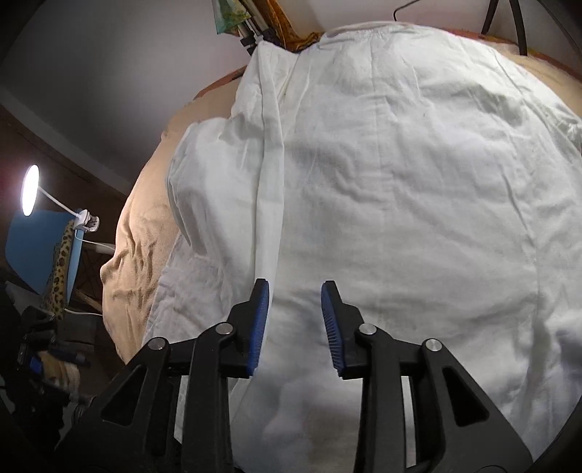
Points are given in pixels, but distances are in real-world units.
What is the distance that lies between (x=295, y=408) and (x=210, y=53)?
0.637m

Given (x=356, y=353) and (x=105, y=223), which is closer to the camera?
(x=356, y=353)

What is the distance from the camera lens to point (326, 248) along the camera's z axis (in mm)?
145

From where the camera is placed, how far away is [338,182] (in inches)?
6.30

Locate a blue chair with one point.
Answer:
(36, 250)

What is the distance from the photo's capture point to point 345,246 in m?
0.140

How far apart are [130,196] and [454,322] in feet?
1.781

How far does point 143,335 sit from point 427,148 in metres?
0.343

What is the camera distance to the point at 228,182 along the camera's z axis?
17.7 cm

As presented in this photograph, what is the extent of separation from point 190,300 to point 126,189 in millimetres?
1631

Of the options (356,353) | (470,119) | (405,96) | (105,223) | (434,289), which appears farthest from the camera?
(105,223)

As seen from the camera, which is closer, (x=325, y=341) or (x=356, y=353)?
(x=356, y=353)

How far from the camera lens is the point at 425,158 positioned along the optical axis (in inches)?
5.26

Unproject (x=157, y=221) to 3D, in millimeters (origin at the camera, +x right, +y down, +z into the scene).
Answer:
(-199, -15, 292)

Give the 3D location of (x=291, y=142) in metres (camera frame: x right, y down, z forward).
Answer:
(-0.001, -0.083, 0.199)

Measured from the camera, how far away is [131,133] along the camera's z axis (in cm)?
75.6

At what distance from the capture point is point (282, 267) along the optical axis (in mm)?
154

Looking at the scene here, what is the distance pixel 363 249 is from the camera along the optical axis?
133mm
